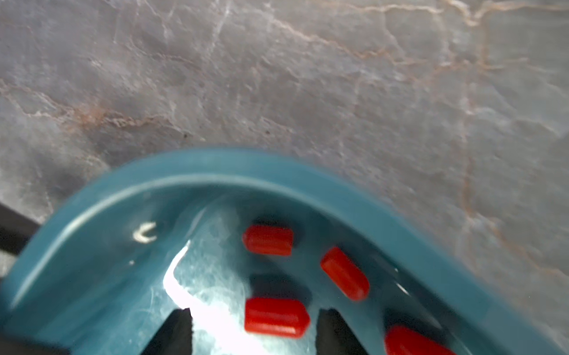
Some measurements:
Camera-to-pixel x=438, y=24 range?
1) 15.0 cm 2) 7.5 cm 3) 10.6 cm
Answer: 3
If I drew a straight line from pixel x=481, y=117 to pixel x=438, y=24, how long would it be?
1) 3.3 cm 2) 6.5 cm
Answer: 1
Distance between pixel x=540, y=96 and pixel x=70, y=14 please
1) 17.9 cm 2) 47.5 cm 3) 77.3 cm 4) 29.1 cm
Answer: 1
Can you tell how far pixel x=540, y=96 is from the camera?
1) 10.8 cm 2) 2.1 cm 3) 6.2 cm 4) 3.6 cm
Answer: 1
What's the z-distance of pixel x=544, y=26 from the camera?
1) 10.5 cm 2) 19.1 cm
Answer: 1
